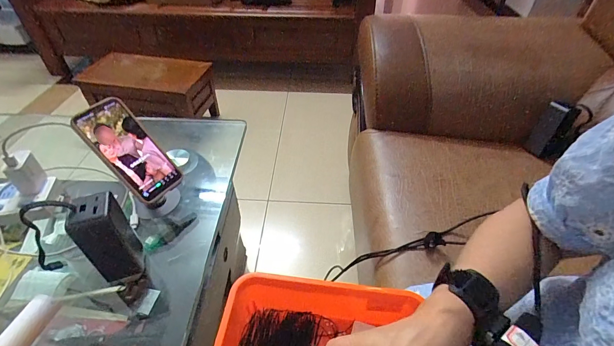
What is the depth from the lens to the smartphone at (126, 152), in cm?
50.8
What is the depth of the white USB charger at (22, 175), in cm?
54.2
